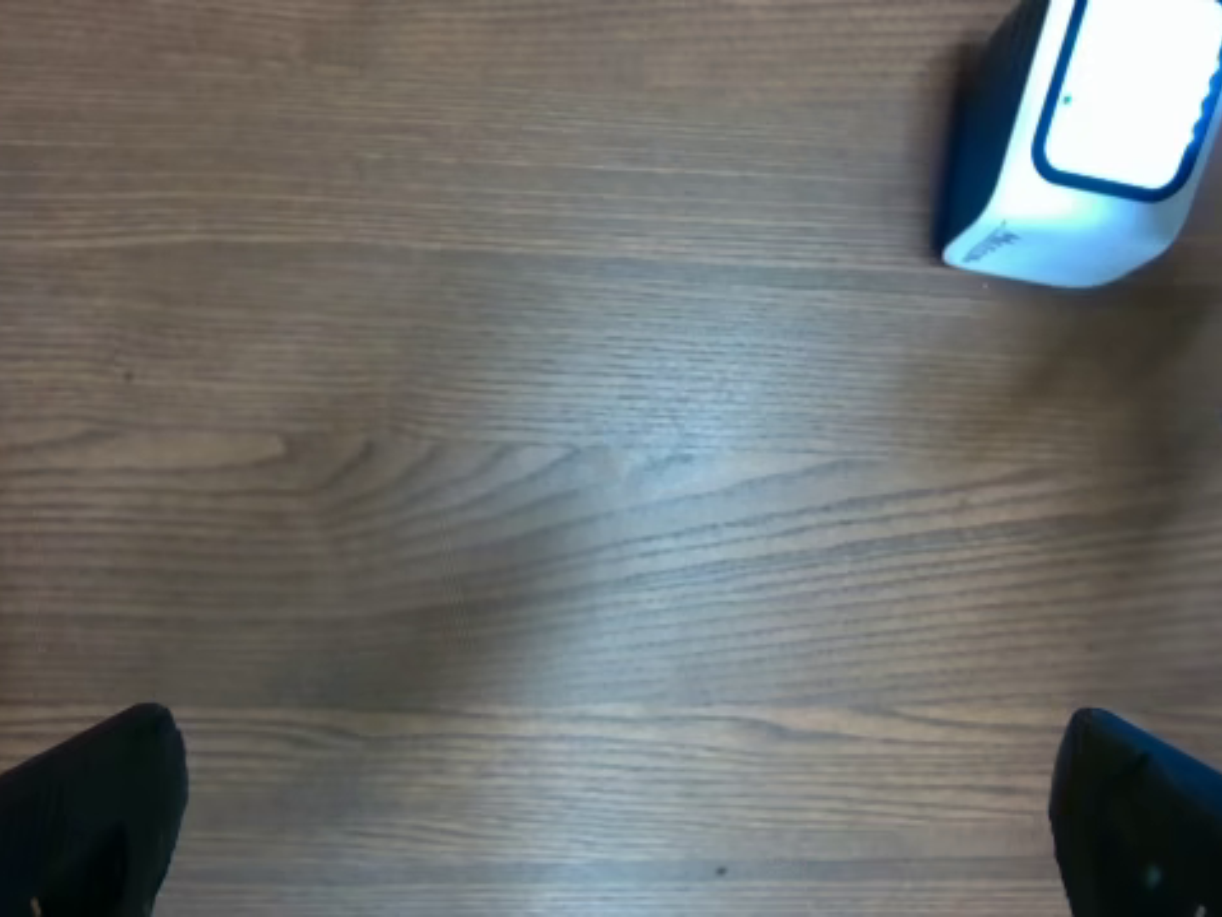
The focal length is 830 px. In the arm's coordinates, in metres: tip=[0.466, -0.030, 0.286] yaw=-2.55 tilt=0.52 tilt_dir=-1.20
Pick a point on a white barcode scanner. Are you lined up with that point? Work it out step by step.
White barcode scanner: pixel (1098, 87)
Going straight down, the gripper lands at: (524, 564)
Error right in the picture ≈ 0.230 m
Error up in the picture ≈ 0.203 m
Picture right, in the arm's axes = (cos(yaw), sin(yaw)) = (cos(-2.55), sin(-2.55)) = (-0.830, -0.558)
Picture up, in the arm's axes = (-sin(yaw), cos(yaw)) = (0.558, -0.830)
Move = error right · picture right + error up · picture up = 0.230 · (-0.830, -0.558) + 0.203 · (0.558, -0.830) = (-0.078, -0.297) m
Target = tip + move = (0.466, -0.030) + (-0.078, -0.297) = (0.388, -0.327) m
Length of the move = √((-0.078)² + (-0.297)²) = 0.307 m
Lined up (within 0.02 m)? 0.307 ≥ 0.02, so no
